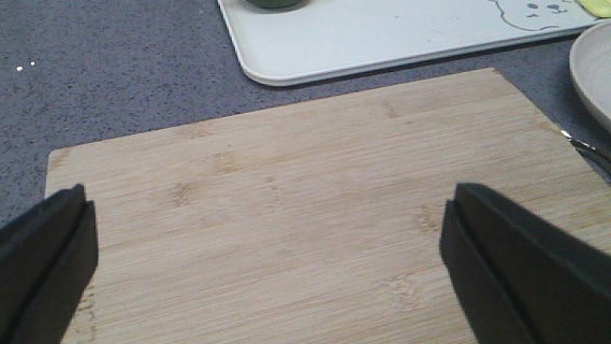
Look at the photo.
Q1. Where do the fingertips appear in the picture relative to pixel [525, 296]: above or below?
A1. above

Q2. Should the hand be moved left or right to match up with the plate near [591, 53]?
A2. right

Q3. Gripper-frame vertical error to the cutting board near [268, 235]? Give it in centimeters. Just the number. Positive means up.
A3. -9.8

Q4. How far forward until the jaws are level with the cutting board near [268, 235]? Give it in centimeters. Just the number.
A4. 14.4

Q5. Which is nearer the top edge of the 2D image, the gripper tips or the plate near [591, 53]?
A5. the plate near [591, 53]

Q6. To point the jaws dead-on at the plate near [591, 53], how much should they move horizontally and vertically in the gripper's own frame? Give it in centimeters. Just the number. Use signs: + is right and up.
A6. (25.8, -4.2)

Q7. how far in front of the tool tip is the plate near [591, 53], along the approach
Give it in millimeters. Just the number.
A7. 305

